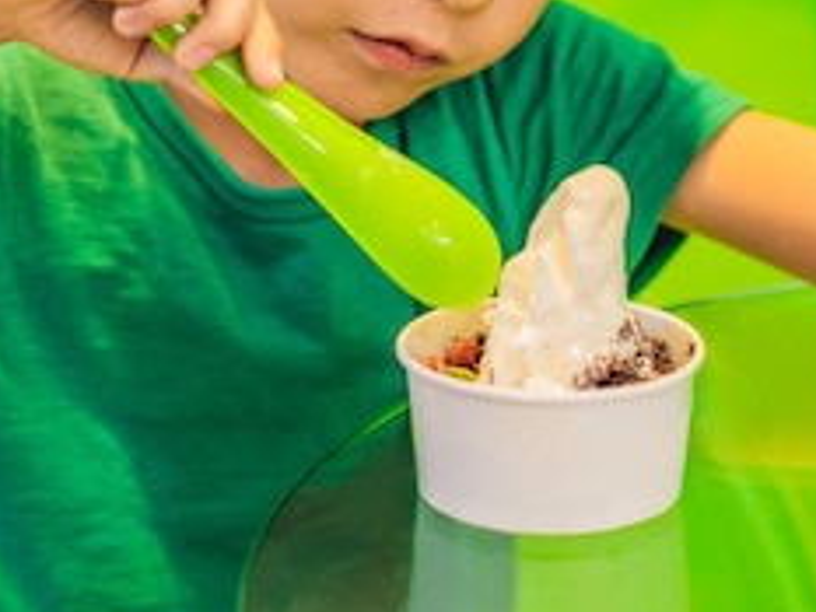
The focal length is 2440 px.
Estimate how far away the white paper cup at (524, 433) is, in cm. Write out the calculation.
Edge pixels: (395, 355), (704, 355)
Actual size ≈ 9.2 cm
Size in pixels = 704 - 395 = 309 px
Distance from the camera = focal length * actual size / size in pixels = 2440 * 9.2 / 309 = 72.6 cm
